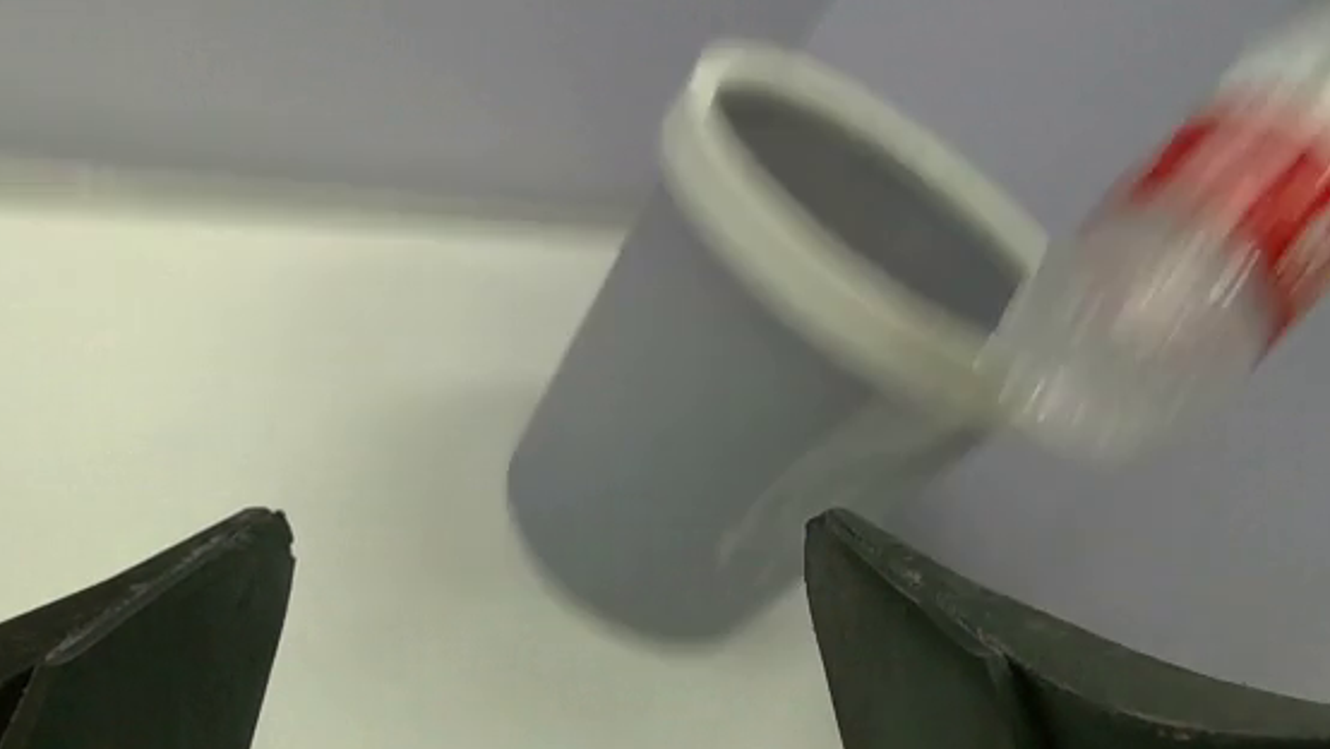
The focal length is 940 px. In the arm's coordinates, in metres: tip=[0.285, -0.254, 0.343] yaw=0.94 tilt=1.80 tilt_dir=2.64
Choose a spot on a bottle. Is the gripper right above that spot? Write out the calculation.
Bottle: pixel (1148, 315)
Spot straight below the gripper: below the picture
Error right in the picture ≈ 0.161 m
Error up in the picture ≈ 0.124 m
Picture right, in the arm's axes = (cos(yaw), sin(yaw)) = (cos(0.94), sin(0.94)) = (0.590, 0.808)
Picture up, in the arm's axes = (-sin(yaw), cos(yaw)) = (-0.808, 0.590)
Move = error right · picture right + error up · picture up = 0.161 · (0.590, 0.808) + 0.124 · (-0.808, 0.590) = (-0.005, 0.203) m
New position = tip + move = (0.285, -0.254) + (-0.005, 0.203) = (0.280, -0.051) m
Distance to move = √((-0.005)² + 0.203²) = 0.203 m
Lined up (within 0.02 m)? 0.203 ≥ 0.02, so no
